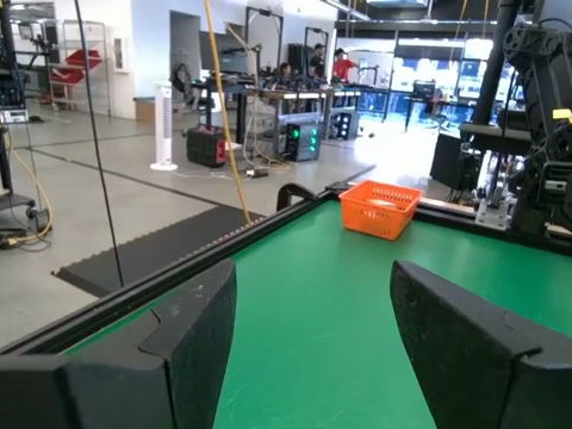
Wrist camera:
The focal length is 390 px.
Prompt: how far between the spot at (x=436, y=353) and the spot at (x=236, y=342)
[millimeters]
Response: 308 millimeters

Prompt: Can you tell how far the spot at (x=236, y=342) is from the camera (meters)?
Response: 0.365 meters

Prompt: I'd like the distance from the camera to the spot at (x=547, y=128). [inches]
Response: 24.0 inches

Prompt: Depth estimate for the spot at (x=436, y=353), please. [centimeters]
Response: 8.3 centimeters

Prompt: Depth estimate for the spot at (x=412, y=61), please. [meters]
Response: 4.794 meters

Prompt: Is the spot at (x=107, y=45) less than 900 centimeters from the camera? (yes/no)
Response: Yes

